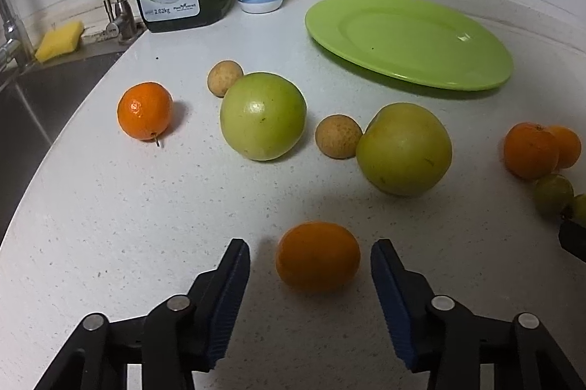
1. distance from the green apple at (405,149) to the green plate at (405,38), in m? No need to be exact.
~0.21 m
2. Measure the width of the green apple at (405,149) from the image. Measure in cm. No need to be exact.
It measures about 5 cm.
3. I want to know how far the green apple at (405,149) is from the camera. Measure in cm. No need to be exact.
It's about 14 cm away.
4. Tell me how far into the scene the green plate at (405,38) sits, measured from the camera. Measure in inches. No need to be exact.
I'd say 11 in.
